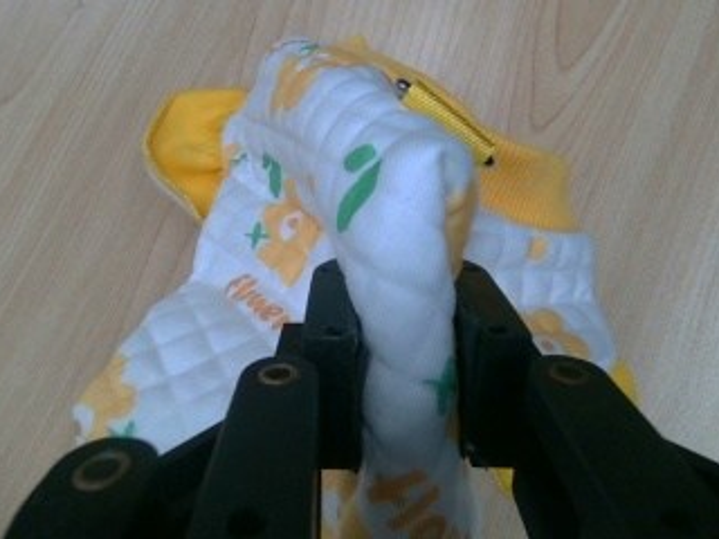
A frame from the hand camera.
- measured depth of point <628, 72>: 20 cm
- point <59, 391>–point <502, 441> distance: 19 cm
- camera proximity point <412, 176> vs point <587, 25>: point <412, 176>
- point <679, 144>–point <628, 72> distance: 4 cm
- less depth (point <59, 391> vs point <502, 441>): point <502, 441>
